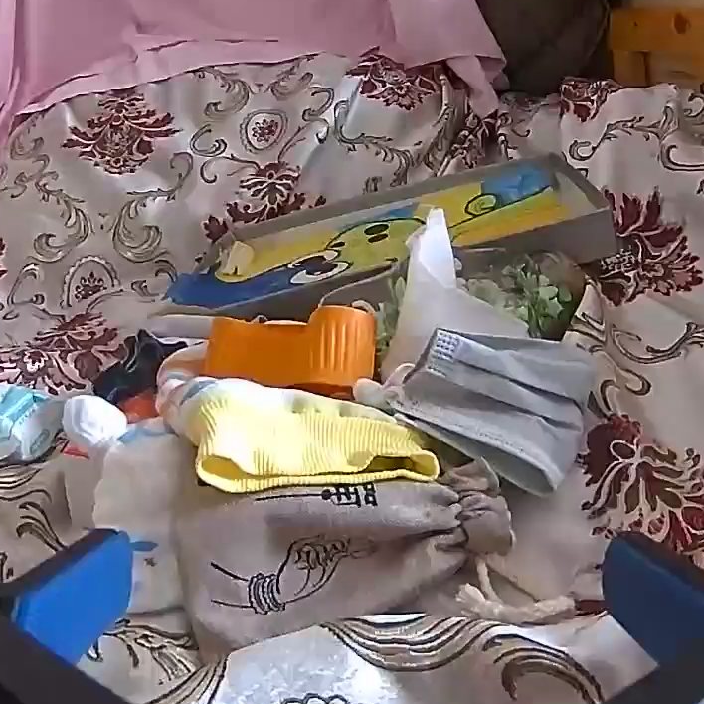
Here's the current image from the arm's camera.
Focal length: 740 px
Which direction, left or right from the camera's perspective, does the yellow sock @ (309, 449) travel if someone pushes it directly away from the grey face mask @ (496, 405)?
left
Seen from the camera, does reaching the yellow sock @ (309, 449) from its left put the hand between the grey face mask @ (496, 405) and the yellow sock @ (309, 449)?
no
